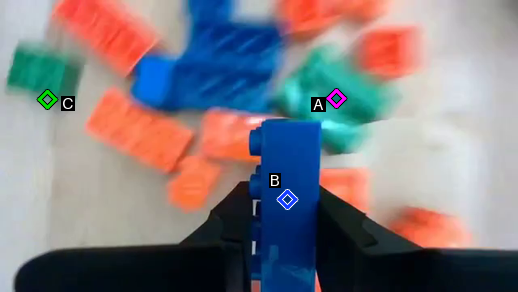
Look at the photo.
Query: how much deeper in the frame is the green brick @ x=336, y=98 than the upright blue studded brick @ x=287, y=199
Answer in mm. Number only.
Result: 85
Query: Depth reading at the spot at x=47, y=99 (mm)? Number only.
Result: 185
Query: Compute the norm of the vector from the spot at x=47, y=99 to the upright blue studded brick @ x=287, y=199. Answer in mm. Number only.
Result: 197
